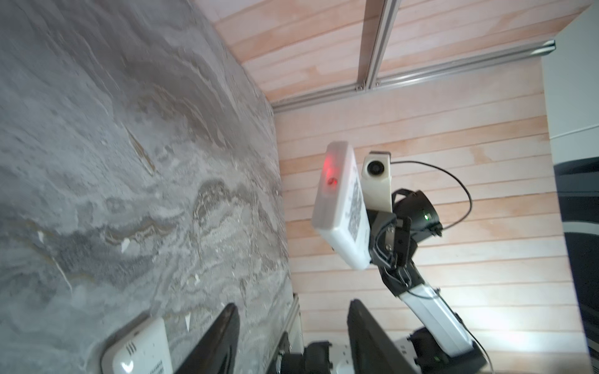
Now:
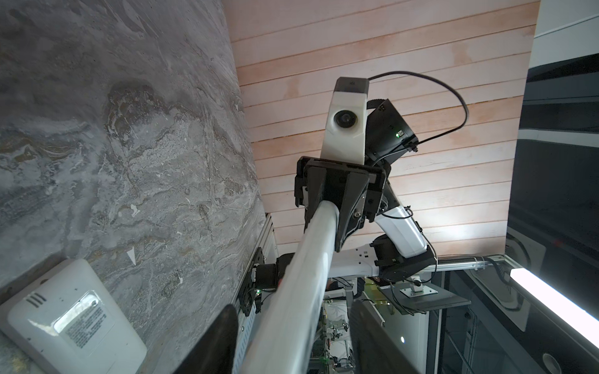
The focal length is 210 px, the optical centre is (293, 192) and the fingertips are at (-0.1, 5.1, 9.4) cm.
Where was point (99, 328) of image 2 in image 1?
out of view
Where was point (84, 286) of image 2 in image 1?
[158, 343]
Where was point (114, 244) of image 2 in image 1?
[178, 308]
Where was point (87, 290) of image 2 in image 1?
[159, 347]
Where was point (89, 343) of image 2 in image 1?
out of view
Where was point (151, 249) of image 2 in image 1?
[201, 317]
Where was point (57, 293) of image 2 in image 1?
[142, 345]
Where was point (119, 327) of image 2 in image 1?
out of view
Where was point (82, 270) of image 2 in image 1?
[160, 329]
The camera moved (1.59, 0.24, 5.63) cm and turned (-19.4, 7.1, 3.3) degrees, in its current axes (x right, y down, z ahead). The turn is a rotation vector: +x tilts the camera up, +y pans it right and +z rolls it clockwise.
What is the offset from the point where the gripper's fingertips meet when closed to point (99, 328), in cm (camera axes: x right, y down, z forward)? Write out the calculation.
Same point in image 1: out of view, so can't triangulate
Depth by eye ≈ 18.2 cm
Right of the camera ≈ -16.8 cm
Down from the camera ≈ 11.0 cm
From the fingertips = (right, down, depth) - fingertips = (-16.8, 11.0, 18.2) - (-0.1, 5.1, 9.4) = (-16.7, 5.9, 8.8) cm
Between the fingers? no
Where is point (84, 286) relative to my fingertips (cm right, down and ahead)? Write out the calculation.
Same point in image 1: (158, 343)
Lens distortion: small
Corrected for the turn = (158, 343) rotated by (19.4, -7.1, -3.3) degrees = (152, 268)
Parallax in x = 152 - 84 = 68 px
Pixels from centre = 152 - 293 = -141 px
Depth = (focal length × move right - pixels from centre × move ahead) / parallax = (210 × 1.59 - (-141) × 5.63) / 68 = (333.9 - (-793.83)) / 68 = 1127.73 / 68 = 16.6 cm
Right of the camera ≈ -16.6 cm
Down from the camera ≈ 6.9 cm
From the fingertips = (right, down, depth) - fingertips = (-16.6, 6.9, 16.6) - (-0.1, 5.1, 9.4) = (-16.5, 1.8, 7.2) cm
Between the fingers? no
